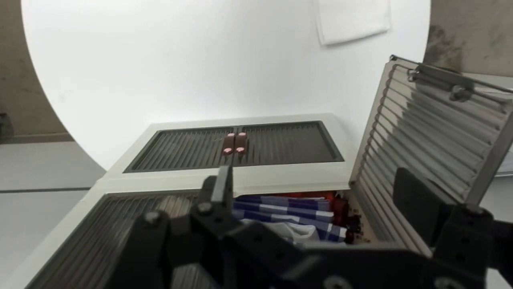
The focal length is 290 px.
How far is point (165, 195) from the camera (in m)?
0.473
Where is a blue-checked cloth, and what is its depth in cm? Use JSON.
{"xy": [332, 233], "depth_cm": 42.3}
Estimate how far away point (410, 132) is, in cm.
31.2
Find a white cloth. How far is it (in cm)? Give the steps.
Pixel: (351, 19)
Edge pixels: (317, 22), (390, 22)
Apparent span = 390 - 317 = 73 px
Real span ≈ 15.9 cm
Distance from the camera = focal length × real span / apparent span = 290 × 15.9 / 73 = 63.2 cm
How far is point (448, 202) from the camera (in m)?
0.123
